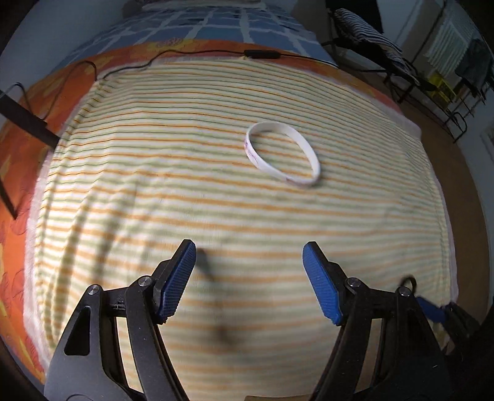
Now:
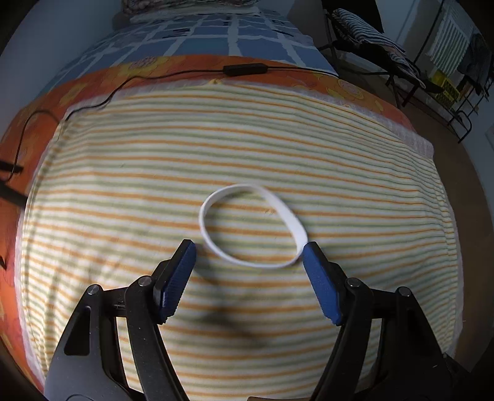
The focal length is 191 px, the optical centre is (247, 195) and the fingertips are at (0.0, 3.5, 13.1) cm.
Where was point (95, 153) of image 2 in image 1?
[143, 99]
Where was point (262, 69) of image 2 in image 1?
[276, 55]
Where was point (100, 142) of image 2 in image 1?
[147, 92]
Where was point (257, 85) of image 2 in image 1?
[276, 64]
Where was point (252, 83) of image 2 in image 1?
[271, 62]
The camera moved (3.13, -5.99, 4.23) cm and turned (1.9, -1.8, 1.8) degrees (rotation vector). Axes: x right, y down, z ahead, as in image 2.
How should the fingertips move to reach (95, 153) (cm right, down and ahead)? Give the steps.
Match in image 1: (143, 99)
Lens distortion: too large to triangulate
Depth by eye ≈ 13.9 cm
Right of the camera ≈ -14.9 cm
Down from the camera ≈ -4.1 cm
Offset = (right, down, depth) − fingertips = (-14.9, -4.1, 13.9) − (0.0, 3.5, 13.1) = (-14.9, -7.6, 0.8) cm
Is that point where the fingertips would close? no
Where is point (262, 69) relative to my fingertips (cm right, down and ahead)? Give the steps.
Match in image 1: (276, 55)
Lens distortion: too large to triangulate
Depth by eye ≈ 25.2 cm
Right of the camera ≈ 2.4 cm
Down from the camera ≈ -19.9 cm
Offset = (right, down, depth) − fingertips = (2.4, -19.9, 25.2) − (0.0, 3.5, 13.1) = (2.4, -23.4, 12.1) cm
Is that point where the fingertips would close? no
